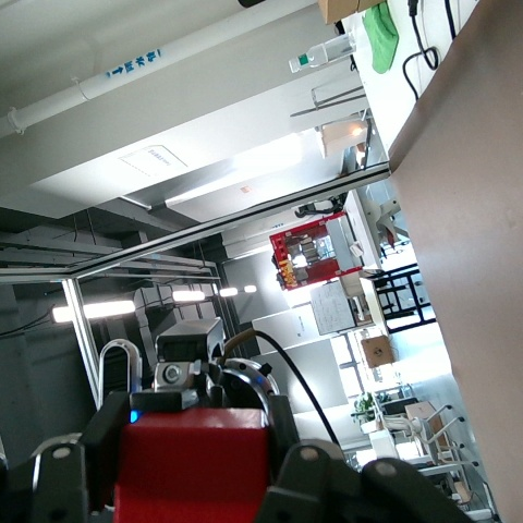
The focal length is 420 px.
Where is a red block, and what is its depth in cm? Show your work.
Position in the image: (194, 463)
Opposite edges: (120, 465), (267, 465)
Size in pixels = 267 - 120 = 147 px
Actual size ≈ 4.6 cm
Distance from the camera = focal length · actual size / size in pixels = 420 · 4.6 / 147 = 13.1 cm
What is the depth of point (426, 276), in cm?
124.7
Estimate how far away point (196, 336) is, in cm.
23.5
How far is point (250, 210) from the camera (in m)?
1.386
